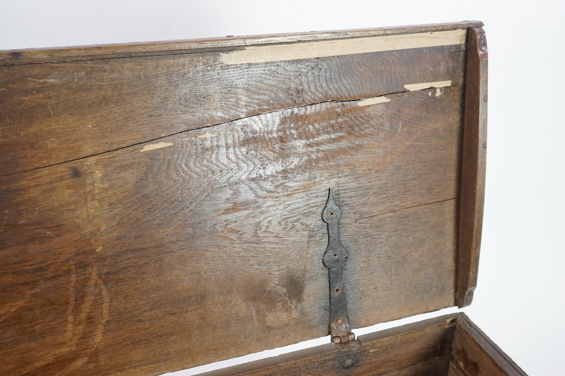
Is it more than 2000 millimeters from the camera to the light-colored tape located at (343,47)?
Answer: No
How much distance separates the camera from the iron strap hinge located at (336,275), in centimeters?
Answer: 122.7
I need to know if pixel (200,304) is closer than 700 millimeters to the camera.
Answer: No
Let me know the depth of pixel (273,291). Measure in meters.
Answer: 1.201
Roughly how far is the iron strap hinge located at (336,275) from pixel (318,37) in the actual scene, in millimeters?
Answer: 417
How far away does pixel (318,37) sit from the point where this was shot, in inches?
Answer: 43.2
